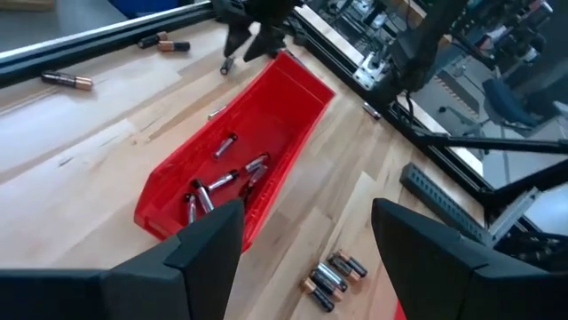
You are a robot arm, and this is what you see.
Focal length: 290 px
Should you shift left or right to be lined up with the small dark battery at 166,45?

left

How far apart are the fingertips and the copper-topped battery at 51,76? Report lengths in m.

Around 0.377 m to the copper-topped battery at 51,76.

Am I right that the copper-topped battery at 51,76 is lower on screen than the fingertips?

No.

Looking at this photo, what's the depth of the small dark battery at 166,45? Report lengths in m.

About 0.441 m.

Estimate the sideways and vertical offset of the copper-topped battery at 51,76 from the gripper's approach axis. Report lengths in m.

To center the copper-topped battery at 51,76 on the tool axis, the gripper moves 0.283 m to the left and 0.036 m up.

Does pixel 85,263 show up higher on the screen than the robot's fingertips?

No.

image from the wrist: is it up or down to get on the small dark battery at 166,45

Head up to aim at the small dark battery at 166,45.

